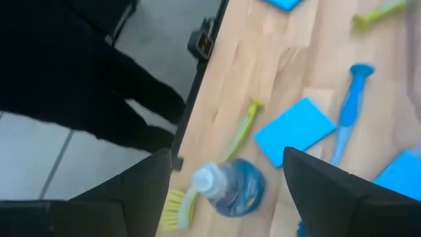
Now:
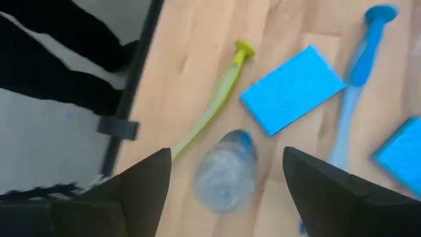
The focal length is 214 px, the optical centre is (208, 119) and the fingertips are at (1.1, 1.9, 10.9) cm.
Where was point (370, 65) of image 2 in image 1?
[356, 109]
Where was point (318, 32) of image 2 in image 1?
[314, 86]
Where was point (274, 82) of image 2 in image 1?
[279, 125]
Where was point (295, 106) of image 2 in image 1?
[296, 142]
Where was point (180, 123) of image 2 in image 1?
[211, 158]
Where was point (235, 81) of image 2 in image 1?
[249, 127]
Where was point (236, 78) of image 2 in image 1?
[250, 124]
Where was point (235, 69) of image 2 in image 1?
[249, 118]
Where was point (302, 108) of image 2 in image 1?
[300, 145]
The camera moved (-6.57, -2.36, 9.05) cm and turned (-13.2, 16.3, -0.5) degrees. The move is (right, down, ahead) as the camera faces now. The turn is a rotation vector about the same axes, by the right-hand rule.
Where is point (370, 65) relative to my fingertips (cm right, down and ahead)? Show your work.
Same point in image 1: (356, 109)
Lens distortion: small
Corrected for the turn = (356, 109) rotated by (13.2, -16.3, 0.5) degrees = (282, 64)
Disparity in x = 282 - 370 = -88 px
Pixels from centre = 282 - 208 = 74 px
Depth = (focal length * move right - pixels from centre * move ahead) / disparity = (214 * (-6.57) - 74 * 9.05) / (-88) = (-1405.98 - 669.7) / (-88) = -2075.68 / (-88) = 23.6 cm
Right of the camera ~ 18.2 cm
Down from the camera ~ -6.1 cm
From the fingertips = (right, down, depth) - fingertips = (18.2, -6.1, 23.6) - (1.1, 1.9, 10.9) = (17.1, -8.0, 12.7) cm
Would the fingertips close on that exact spot? no
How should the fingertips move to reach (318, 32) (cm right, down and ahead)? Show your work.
Same point in image 1: (314, 86)
Lens distortion: small
Corrected for the turn = (314, 86) rotated by (13.2, -16.3, 0.5) degrees = (250, 39)
Disparity in x = 250 - 318 = -68 px
Pixels from centre = 250 - 208 = 42 px
Depth = (focal length * move right - pixels from centre * move ahead) / disparity = (214 * (-6.57) - 42 * 9.05) / (-68) = (-1405.98 - 380.1) / (-68) = -1786.08 / (-68) = 26.3 cm
Right of the camera = (x - centre x) * depth / focal length = (318 - 208) * 26.3 / 214 = 13.5 cm
Down from the camera = (y - centre y) * depth / focal length = (32 - 119) * 26.3 / 214 = -10.7 cm
From the fingertips = (right, down, depth) - fingertips = (13.5, -10.7, 26.3) - (1.1, 1.9, 10.9) = (12.4, -12.6, 15.4) cm
Would the fingertips close on that exact spot? no
